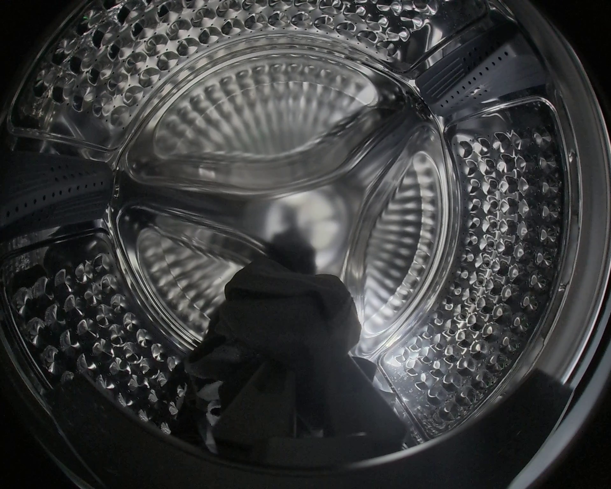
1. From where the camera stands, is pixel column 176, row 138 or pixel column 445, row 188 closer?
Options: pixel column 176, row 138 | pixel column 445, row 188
pixel column 176, row 138
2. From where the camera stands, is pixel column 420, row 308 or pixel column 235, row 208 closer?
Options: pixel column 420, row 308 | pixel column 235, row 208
pixel column 235, row 208
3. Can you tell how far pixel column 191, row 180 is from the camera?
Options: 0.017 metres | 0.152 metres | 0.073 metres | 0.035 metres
0.152 metres
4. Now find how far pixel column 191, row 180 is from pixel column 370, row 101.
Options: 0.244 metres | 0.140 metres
0.244 metres
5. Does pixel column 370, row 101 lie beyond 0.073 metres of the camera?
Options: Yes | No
Yes
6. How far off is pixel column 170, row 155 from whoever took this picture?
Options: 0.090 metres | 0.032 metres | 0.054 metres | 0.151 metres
0.151 metres
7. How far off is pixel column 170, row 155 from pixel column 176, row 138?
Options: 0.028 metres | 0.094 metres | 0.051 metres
0.028 metres
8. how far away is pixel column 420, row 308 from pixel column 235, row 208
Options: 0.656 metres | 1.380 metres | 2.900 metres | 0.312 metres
0.312 metres
